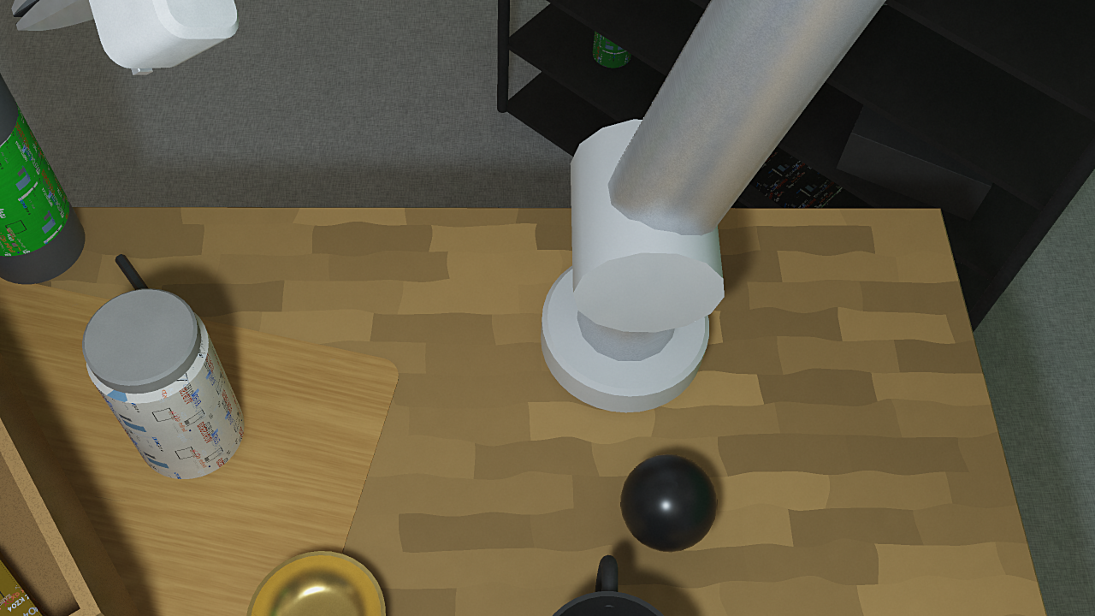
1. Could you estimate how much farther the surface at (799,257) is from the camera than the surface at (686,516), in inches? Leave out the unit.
7.3
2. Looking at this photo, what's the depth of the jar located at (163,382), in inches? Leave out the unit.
26.9
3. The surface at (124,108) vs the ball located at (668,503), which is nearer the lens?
ball located at (668,503)
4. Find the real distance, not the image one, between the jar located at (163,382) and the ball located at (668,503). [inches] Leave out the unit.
13.0
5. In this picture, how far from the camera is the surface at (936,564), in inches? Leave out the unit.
31.2
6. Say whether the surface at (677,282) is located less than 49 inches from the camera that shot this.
Yes
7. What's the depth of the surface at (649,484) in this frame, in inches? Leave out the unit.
29.4
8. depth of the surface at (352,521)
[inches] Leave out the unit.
31.1
